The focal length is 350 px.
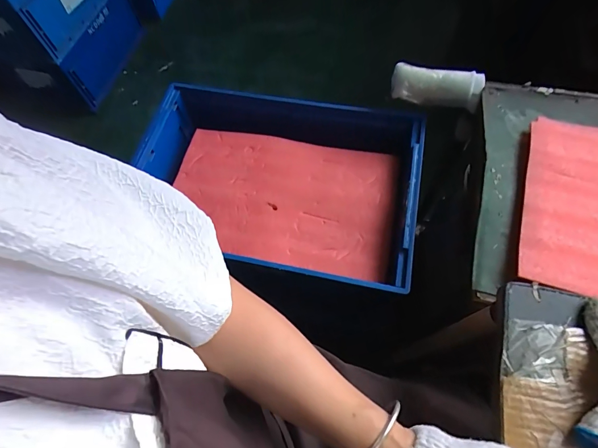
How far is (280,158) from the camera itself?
71.5 cm

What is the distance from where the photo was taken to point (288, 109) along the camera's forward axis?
0.702m

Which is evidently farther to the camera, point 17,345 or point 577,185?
point 577,185

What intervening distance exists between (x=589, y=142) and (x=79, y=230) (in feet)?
2.102

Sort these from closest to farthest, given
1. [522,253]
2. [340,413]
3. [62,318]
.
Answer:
[62,318], [340,413], [522,253]

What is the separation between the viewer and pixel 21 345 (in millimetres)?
150

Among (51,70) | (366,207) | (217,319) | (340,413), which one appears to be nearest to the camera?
(217,319)

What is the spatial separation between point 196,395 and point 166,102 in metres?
0.666

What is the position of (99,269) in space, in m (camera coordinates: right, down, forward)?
(-0.094, 0.021, 0.166)

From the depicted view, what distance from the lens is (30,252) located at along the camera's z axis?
0.144 meters

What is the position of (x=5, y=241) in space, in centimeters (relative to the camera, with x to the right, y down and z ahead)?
(-11.4, 0.7, 13.8)

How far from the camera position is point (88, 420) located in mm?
160

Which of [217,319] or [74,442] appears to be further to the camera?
[217,319]

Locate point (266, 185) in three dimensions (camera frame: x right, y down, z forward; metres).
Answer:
(-0.063, -0.075, 0.693)

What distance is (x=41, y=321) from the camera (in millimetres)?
158

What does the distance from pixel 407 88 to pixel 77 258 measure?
0.602 m

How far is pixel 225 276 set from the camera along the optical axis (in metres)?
0.264

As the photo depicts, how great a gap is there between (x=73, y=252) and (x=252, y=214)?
51.8 cm

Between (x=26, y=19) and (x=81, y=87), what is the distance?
0.296 meters

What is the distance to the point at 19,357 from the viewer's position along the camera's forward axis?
0.147m

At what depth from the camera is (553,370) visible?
11.98 inches

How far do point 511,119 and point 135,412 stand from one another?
624mm

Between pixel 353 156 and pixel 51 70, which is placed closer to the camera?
pixel 353 156
